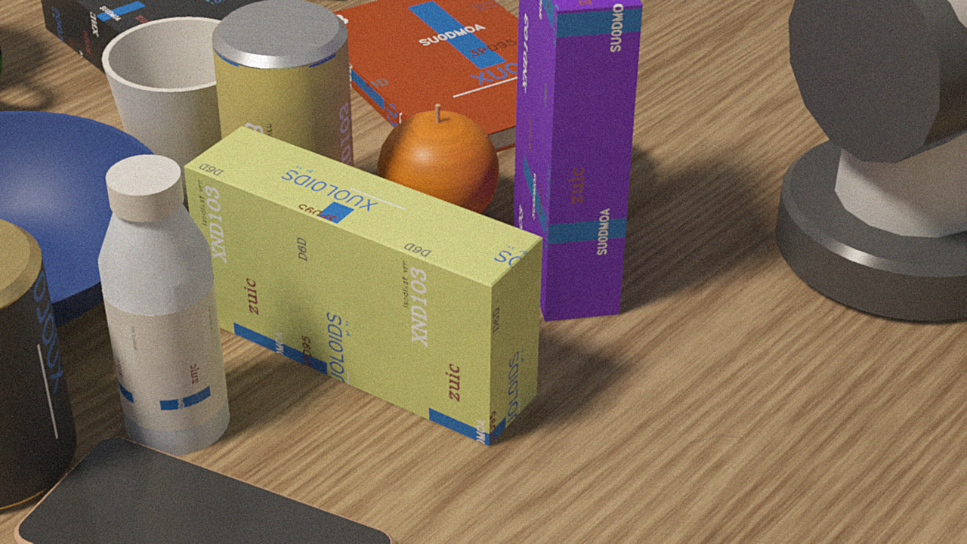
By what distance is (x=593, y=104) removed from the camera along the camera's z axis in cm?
72.9

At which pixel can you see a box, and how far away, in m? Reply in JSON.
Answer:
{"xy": [576, 146], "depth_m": 0.741}

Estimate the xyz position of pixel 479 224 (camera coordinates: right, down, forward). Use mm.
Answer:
(-2, -21, 709)

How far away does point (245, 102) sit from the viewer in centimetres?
78.0

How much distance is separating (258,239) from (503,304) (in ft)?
0.414

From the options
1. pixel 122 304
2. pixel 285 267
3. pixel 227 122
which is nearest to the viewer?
pixel 122 304

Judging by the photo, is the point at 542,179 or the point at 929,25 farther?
the point at 542,179

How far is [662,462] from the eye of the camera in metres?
0.723

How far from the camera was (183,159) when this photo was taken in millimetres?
855

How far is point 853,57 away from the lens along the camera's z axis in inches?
29.74

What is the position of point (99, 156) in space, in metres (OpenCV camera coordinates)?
(-0.202, -0.061, 0.854)

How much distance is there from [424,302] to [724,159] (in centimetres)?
28.3

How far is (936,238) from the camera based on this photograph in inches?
31.56

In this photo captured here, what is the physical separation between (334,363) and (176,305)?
10.7 cm

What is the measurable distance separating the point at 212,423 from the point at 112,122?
28.8cm

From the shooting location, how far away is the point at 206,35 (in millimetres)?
886

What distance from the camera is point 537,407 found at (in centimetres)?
75.1

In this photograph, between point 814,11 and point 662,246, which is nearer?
point 814,11
